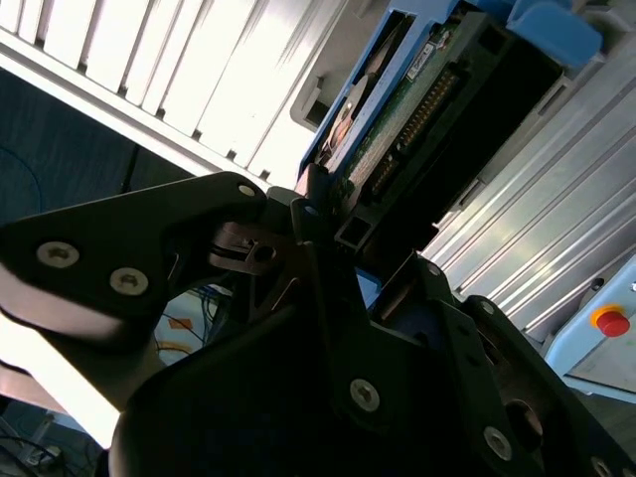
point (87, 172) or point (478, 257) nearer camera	Point (478, 257)
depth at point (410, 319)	11.1cm
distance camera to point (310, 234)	10.9cm
